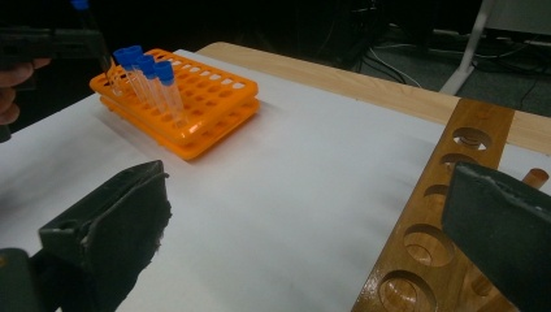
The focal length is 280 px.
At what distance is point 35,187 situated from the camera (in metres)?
0.330

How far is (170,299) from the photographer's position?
21.8 centimetres

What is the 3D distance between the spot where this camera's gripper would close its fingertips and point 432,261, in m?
0.089

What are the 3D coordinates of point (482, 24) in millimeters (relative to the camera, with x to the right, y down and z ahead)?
(935, -592, 1261)

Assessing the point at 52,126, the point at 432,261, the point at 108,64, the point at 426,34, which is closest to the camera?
the point at 432,261

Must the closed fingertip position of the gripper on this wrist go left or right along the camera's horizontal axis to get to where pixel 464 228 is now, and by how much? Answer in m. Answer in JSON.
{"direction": "right", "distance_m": 0.044}

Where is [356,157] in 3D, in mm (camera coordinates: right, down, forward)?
(87, 2, 299)

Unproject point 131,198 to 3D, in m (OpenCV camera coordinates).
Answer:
(-0.035, 0.010, 0.069)

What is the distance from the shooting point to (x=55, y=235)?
53 mm

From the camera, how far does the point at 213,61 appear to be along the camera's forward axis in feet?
1.690

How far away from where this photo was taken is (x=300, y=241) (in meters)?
0.239

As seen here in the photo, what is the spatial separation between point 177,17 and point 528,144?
130.2 cm

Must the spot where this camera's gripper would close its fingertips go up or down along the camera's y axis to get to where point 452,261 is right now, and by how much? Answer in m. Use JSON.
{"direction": "down", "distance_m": 0.042}

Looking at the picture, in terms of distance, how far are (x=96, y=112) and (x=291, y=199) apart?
1.165 ft

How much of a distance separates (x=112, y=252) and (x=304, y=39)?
1.577 meters

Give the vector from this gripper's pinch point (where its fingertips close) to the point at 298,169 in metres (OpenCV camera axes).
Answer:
(0.016, 0.008, 0.186)

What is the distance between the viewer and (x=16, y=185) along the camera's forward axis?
13.27 inches

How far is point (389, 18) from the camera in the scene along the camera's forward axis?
6.096 ft

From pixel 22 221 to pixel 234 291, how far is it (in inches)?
9.79

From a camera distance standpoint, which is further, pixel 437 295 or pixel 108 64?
pixel 108 64

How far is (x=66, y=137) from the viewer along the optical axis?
1.309ft

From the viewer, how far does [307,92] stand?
0.403 m

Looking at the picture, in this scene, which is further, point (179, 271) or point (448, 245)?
point (179, 271)

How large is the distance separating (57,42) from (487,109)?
0.372m

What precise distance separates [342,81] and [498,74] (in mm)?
1444

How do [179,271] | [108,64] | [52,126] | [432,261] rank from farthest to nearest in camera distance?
[52,126]
[108,64]
[179,271]
[432,261]

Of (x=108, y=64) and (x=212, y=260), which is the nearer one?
(x=212, y=260)
